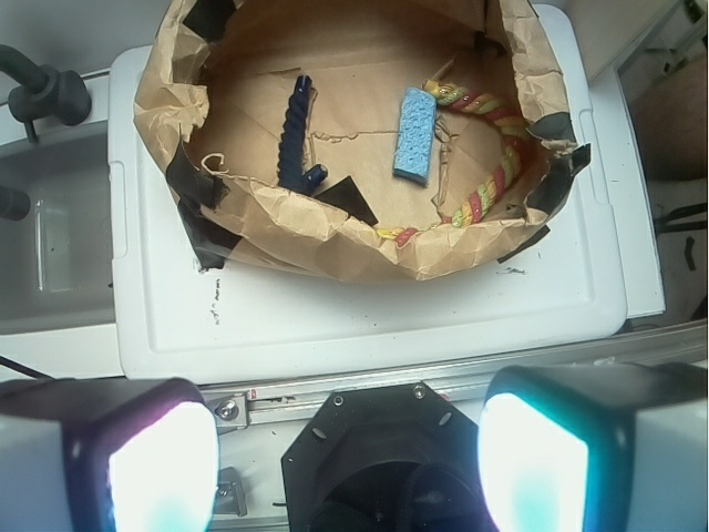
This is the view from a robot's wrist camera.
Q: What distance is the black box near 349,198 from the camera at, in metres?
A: 0.280 metres
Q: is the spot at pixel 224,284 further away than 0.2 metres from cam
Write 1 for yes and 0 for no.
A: 1
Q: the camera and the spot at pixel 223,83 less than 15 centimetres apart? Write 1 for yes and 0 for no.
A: 0
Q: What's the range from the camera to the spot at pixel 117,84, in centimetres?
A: 31.1 centimetres
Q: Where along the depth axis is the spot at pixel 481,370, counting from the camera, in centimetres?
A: 28.3 centimetres
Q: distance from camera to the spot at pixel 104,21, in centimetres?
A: 28.6 centimetres
